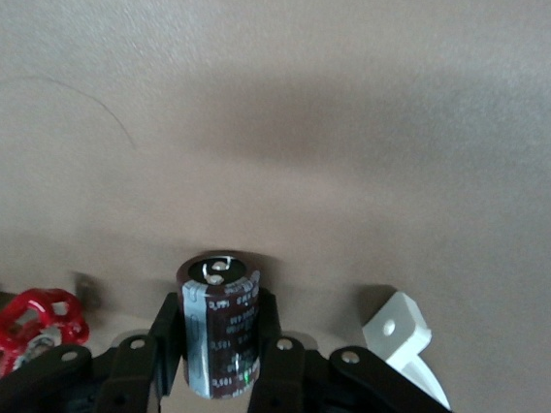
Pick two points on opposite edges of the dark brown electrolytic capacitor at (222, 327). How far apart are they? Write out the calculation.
Real size ≈ 2.5 cm
Edge pixels: (185, 327), (256, 327)
Size in the image = 256 − 185 = 71 px
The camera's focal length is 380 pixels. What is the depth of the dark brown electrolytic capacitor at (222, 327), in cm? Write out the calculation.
Depth = focal length × real size / size in the image = 380 × 2.5 / 71 = 13.4 cm
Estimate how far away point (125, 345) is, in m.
0.117
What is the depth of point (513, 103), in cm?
12.8
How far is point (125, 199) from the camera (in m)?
0.151
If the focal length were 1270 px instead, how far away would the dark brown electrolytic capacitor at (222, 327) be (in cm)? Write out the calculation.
Depth = focal length × real size / size in the image = 1270 × 2.5 / 71 = 44.7 cm
